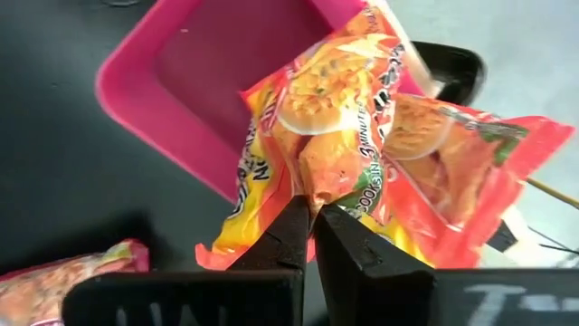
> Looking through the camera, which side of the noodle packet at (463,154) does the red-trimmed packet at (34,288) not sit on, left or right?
right
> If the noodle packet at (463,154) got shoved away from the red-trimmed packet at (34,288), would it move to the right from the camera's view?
yes
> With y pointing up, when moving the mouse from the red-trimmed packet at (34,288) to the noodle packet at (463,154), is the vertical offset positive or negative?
positive
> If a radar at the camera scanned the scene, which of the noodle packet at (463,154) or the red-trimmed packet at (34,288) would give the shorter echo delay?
the noodle packet
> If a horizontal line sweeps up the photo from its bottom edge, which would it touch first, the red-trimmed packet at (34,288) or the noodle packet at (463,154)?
the red-trimmed packet
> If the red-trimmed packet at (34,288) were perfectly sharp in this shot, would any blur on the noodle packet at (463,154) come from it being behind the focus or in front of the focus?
in front of the focus
